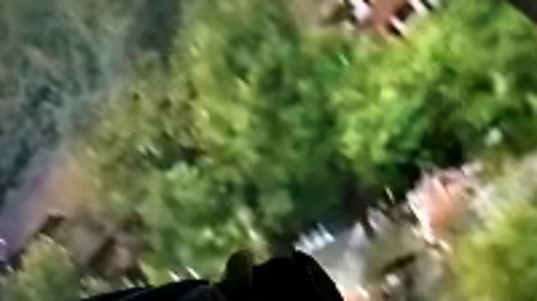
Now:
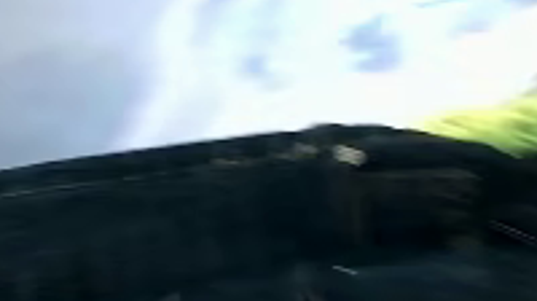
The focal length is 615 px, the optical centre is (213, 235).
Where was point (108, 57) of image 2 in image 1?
out of view
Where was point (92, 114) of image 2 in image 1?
out of view
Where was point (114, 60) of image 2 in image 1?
out of view
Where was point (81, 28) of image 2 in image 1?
out of view
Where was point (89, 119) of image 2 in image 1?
out of view
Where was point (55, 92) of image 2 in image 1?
out of view
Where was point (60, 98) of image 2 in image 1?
out of view
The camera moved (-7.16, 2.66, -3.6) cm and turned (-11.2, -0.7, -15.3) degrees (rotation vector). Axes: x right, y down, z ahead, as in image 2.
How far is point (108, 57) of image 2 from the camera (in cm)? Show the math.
In image 1: out of view, so can't triangulate
Estimated depth ≈ 32.7 cm
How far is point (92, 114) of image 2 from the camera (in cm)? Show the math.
In image 1: out of view, so can't triangulate
Estimated depth ≈ 32.3 cm
